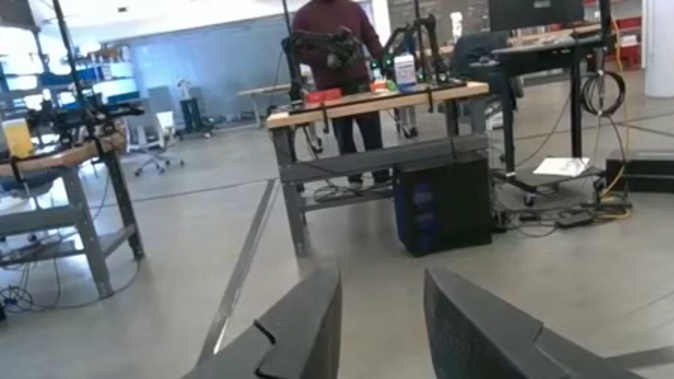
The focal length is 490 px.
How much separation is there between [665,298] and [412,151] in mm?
1280

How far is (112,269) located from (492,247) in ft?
7.340

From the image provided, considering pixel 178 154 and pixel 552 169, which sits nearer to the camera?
pixel 552 169

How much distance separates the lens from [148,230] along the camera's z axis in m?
3.557

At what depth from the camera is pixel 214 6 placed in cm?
455.9

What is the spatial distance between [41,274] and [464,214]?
105.46 inches

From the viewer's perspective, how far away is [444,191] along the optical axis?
2405 millimetres

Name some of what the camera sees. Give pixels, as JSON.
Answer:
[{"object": "person", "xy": [330, 14]}]

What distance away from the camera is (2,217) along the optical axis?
2.560 meters

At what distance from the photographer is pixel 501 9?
257.9 centimetres

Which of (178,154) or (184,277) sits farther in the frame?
(178,154)

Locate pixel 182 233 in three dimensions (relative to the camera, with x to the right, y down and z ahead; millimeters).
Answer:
(-1067, 308, 3365)

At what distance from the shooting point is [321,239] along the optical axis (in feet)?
9.355

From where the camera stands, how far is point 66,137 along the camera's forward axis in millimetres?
3018

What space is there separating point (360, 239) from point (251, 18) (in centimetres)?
280.7

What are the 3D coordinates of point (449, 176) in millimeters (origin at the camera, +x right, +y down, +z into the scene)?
(548, -62, 2386)

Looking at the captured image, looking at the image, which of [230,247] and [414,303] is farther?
[230,247]

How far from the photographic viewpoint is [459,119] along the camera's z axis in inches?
116.58
